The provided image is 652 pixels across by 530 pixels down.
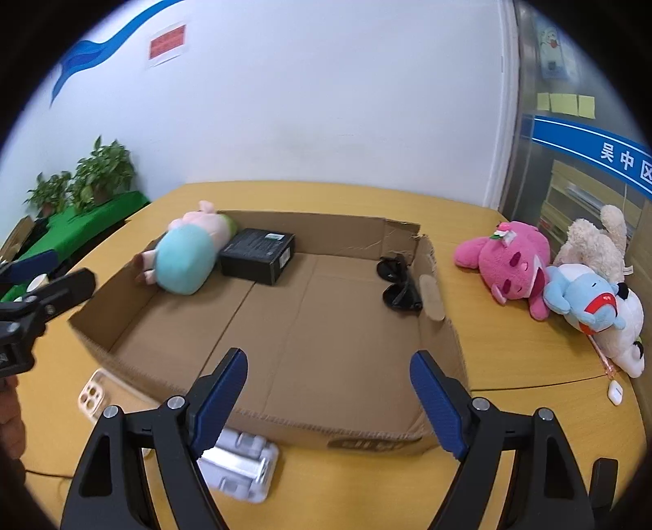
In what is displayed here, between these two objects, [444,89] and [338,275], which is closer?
[338,275]

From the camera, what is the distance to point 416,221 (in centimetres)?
64.9

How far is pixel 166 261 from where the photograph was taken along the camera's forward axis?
312 mm

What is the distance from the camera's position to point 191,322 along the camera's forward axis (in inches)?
12.69

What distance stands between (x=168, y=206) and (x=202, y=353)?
2.303 ft

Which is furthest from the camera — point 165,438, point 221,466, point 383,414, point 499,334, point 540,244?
point 540,244

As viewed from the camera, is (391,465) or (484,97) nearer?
(391,465)

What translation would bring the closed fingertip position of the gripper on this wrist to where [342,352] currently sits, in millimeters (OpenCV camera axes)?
(17, 49, 169)

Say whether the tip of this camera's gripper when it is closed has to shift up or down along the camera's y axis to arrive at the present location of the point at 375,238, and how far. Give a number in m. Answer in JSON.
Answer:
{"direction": "up", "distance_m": 0.114}

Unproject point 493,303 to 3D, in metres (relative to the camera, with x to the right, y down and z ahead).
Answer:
(0.301, 0.041, 0.383)

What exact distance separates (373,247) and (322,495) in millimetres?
393

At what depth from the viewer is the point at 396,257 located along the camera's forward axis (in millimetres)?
445

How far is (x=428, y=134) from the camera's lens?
746 mm

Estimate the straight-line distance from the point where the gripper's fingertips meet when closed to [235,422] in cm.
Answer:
12.4

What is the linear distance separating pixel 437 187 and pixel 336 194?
0.410m

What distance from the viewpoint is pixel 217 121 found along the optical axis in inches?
31.58

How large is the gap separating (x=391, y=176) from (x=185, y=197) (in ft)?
2.584

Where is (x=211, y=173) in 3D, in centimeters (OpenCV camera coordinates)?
(-51.1, -47.8, 95.2)

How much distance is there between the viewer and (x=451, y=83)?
0.602 metres

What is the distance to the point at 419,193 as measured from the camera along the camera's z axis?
34.57 inches

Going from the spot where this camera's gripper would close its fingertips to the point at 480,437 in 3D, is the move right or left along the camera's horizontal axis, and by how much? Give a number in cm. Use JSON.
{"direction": "right", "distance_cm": 4.5}

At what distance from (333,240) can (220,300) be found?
0.226m

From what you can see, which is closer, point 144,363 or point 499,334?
point 144,363

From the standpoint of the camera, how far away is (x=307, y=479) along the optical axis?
17.9 centimetres

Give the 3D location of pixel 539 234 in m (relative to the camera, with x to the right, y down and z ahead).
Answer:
(0.491, -0.110, 0.421)

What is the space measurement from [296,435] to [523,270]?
417 millimetres

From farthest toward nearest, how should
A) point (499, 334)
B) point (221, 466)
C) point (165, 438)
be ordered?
point (499, 334), point (221, 466), point (165, 438)
